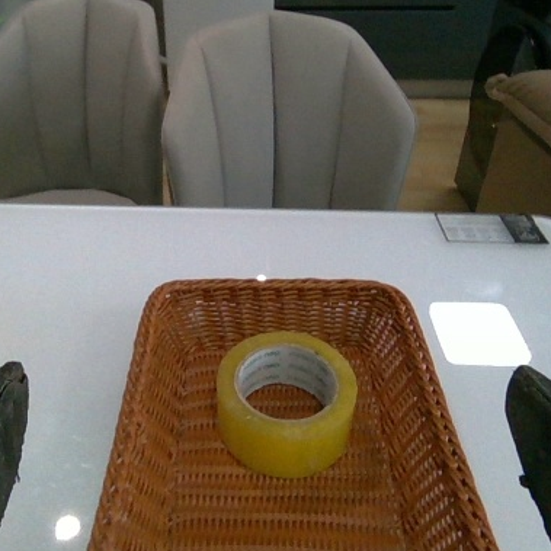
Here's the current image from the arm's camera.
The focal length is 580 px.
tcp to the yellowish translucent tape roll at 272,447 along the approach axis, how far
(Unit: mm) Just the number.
222
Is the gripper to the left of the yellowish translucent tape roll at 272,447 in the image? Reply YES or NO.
YES
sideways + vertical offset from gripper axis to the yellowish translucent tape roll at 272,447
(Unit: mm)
right 30 / down 270
